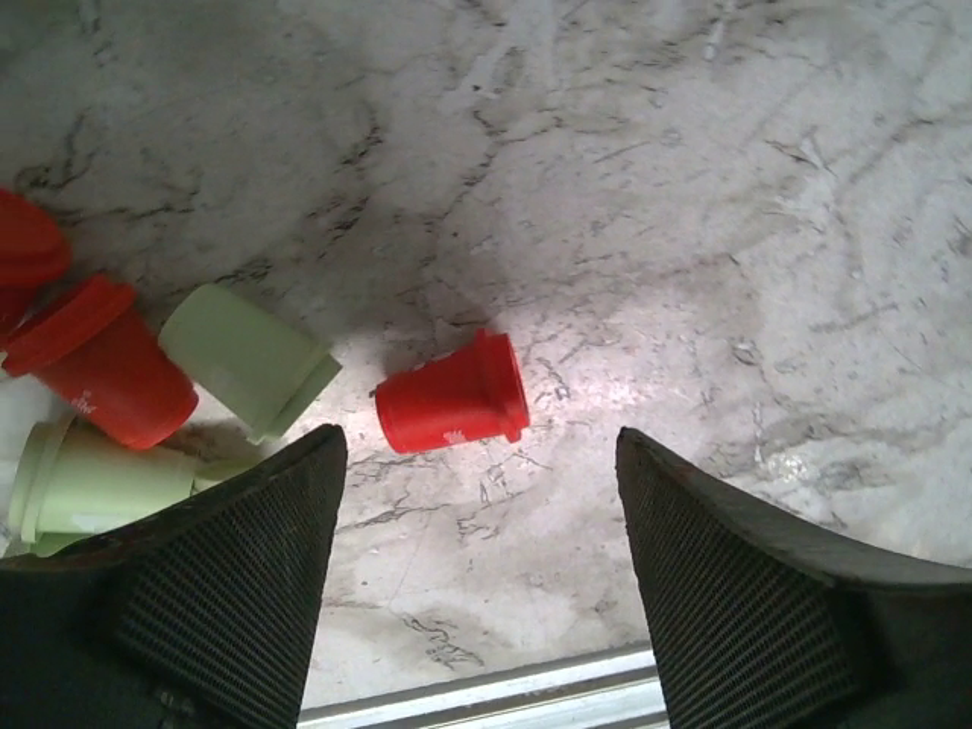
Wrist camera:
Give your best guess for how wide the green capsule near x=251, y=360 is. 2.8 cm
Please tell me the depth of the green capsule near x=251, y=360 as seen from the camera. 16.1 cm
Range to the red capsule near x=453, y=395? 17.5 cm
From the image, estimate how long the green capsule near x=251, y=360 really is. 4.4 cm
